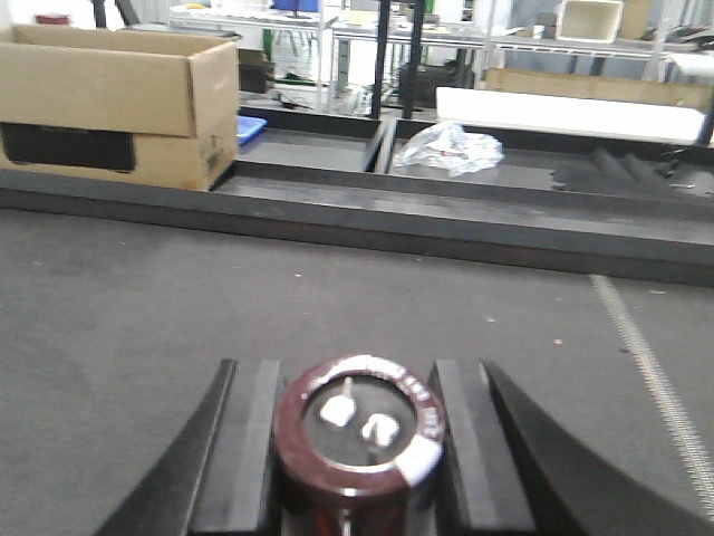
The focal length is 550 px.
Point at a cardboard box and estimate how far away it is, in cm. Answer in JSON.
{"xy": [112, 95], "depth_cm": 93.3}
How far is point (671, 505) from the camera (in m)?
0.072
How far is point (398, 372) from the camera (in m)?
0.104
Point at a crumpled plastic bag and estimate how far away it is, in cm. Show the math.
Position in the image: (447, 146)
Endpoints: (408, 141), (502, 156)
Span in the image = √((502 - 408)² + (156 - 141)²) = 95 px
Physical span ≈ 28.7 cm
Distance = focal length × physical span / span in the image = 550 × 28.7 / 95 = 166.2 cm
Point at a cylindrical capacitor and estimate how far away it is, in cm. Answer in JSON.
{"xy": [360, 431], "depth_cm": 9.4}
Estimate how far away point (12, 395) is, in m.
0.621
